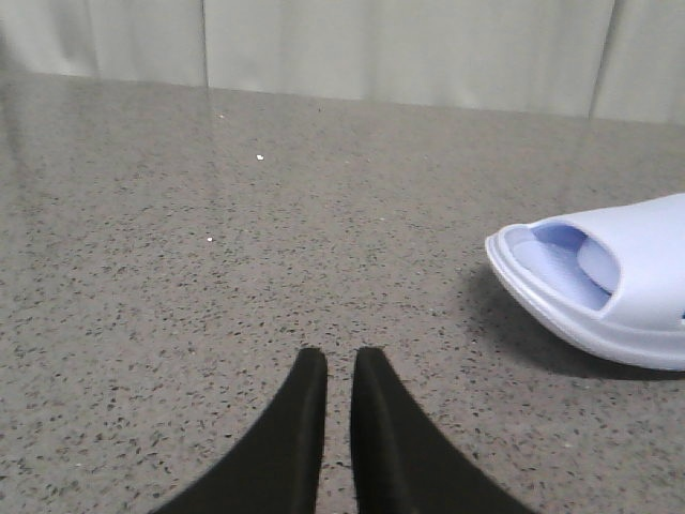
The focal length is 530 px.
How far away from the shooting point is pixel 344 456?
19.6 cm

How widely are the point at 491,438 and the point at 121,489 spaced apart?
0.14 meters

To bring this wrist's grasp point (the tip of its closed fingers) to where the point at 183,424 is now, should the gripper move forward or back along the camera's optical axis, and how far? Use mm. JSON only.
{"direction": "forward", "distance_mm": 86}

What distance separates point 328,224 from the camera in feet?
1.15

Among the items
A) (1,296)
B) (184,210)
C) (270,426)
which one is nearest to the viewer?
(270,426)

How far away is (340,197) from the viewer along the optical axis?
387 millimetres

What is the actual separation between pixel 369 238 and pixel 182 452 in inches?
7.16

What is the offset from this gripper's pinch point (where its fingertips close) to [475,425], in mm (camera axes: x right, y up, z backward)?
(54, -43, -97)

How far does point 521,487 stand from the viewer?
191 mm

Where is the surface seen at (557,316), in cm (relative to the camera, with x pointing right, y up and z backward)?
(9.3, -3.5, -23.0)

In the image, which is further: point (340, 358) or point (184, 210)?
point (184, 210)

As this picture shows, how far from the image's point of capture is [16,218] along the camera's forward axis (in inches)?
12.78

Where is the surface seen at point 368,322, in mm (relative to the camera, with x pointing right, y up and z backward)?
(13, -44, -264)

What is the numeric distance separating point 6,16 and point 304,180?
15.83 inches

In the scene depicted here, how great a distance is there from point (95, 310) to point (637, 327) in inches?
9.55

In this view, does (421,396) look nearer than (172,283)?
Yes

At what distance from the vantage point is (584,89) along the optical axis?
0.60m

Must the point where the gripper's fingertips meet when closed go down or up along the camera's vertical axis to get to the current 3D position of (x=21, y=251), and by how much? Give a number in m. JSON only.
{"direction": "up", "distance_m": 0.025}

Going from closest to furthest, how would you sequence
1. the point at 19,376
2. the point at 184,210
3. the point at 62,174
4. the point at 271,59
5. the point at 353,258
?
the point at 19,376
the point at 353,258
the point at 184,210
the point at 62,174
the point at 271,59

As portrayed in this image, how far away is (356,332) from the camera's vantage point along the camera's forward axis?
0.26 meters

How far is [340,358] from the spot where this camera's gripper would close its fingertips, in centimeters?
12.7

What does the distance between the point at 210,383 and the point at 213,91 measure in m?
0.44

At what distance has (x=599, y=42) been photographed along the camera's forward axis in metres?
0.57

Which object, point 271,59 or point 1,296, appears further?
point 271,59

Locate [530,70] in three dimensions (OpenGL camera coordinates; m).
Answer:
(0.208, 0.184, -0.590)

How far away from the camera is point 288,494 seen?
0.06 metres

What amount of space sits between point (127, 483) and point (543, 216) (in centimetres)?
31.4
